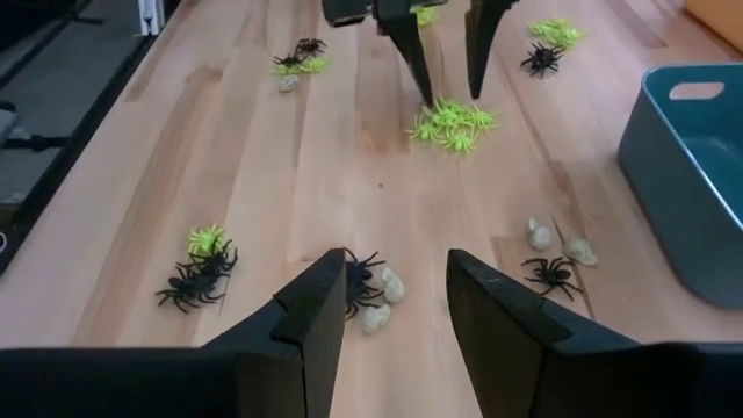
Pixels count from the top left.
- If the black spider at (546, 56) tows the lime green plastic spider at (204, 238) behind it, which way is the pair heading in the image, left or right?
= right
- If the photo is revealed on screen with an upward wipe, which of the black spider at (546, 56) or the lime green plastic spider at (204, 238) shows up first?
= the lime green plastic spider
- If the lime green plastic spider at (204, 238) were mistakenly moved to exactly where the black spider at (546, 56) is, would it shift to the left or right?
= right
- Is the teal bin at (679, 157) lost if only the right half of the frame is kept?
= no
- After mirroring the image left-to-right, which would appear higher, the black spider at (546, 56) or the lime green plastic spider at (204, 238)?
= the black spider
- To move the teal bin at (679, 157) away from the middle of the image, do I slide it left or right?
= right
